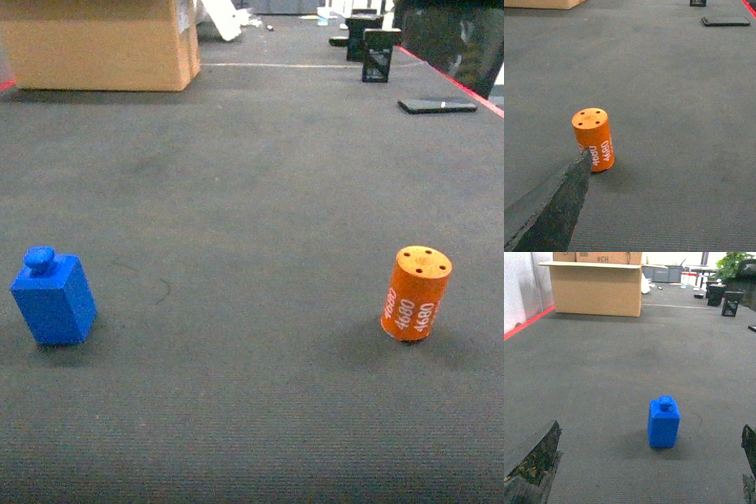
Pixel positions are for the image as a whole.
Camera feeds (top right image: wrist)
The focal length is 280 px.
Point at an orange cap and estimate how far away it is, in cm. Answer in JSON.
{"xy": [594, 139], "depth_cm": 34.9}
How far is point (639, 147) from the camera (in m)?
0.426
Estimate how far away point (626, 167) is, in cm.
39.1
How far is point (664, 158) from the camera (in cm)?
40.8
